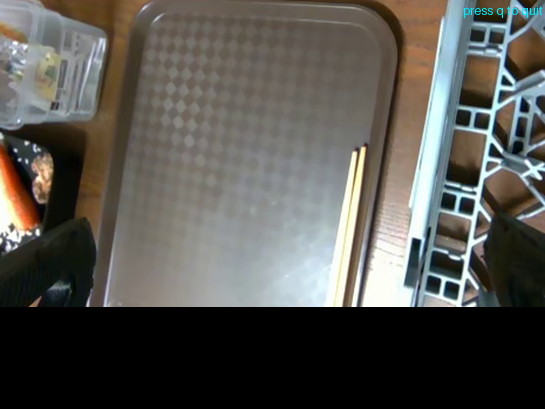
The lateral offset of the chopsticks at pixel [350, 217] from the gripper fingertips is 5 centimetres to the right.
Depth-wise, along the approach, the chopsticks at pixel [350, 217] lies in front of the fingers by 20 centimetres.
